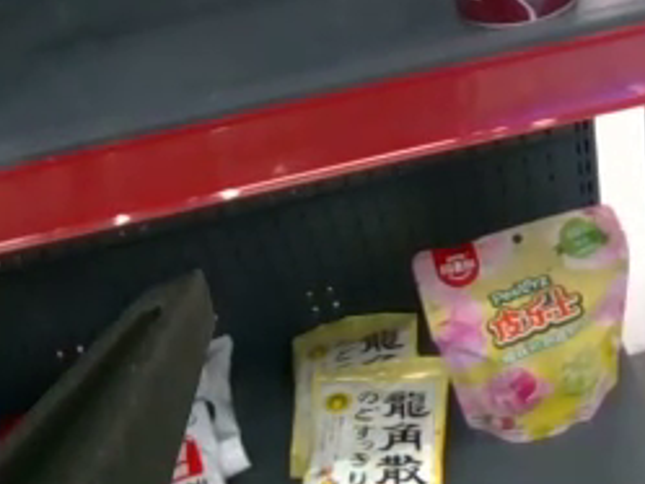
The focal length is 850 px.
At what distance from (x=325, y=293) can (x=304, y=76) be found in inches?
18.85

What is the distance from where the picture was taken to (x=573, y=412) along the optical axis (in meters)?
0.736

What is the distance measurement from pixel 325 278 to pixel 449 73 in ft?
1.600

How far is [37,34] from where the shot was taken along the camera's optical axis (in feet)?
2.025

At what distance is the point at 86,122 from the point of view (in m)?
0.469

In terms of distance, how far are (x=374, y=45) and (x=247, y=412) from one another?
0.497 meters

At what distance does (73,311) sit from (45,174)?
1.577 feet

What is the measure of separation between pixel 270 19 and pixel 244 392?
45.6 cm

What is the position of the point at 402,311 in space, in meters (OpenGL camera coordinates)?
(0.090, -0.077, -0.917)

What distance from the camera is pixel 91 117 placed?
1.554ft

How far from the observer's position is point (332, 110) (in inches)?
17.18

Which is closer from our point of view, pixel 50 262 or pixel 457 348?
pixel 457 348

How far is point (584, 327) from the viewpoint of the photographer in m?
0.688

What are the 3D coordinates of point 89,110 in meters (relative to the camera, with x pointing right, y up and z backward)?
(-0.118, 0.067, -0.485)

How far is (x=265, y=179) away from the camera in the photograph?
44.7 cm

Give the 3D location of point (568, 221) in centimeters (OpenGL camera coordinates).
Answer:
(19.6, 1.7, -65.8)

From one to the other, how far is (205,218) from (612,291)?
1.296 feet

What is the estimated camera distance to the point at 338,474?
2.434 ft

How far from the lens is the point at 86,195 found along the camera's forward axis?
458 millimetres

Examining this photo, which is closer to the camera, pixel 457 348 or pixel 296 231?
pixel 457 348
